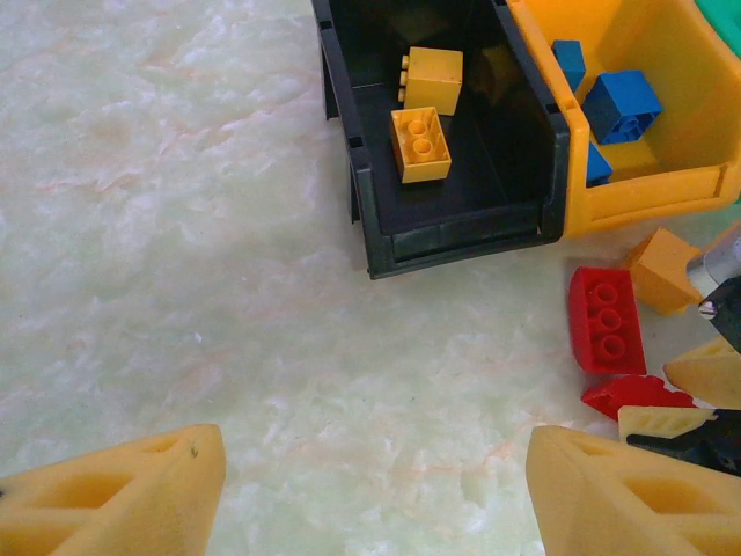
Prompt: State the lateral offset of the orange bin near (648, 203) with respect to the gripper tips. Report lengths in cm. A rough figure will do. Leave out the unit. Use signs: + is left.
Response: -17

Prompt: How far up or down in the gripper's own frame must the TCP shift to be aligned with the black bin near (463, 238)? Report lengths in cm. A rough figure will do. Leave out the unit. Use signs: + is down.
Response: 4

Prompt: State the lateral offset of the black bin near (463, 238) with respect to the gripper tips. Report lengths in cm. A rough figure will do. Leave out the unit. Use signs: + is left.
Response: -5

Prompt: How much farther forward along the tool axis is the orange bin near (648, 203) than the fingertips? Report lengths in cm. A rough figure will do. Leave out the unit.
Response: 20

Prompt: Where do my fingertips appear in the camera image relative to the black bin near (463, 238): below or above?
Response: Below.

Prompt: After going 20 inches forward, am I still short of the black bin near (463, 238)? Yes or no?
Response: No.

